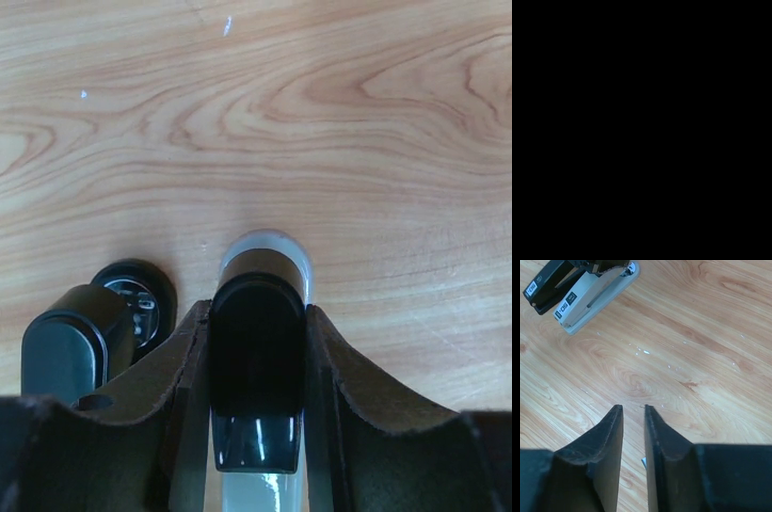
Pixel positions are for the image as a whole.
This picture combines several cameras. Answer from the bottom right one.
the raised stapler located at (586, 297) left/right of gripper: left
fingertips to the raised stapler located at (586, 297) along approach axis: 20.9cm
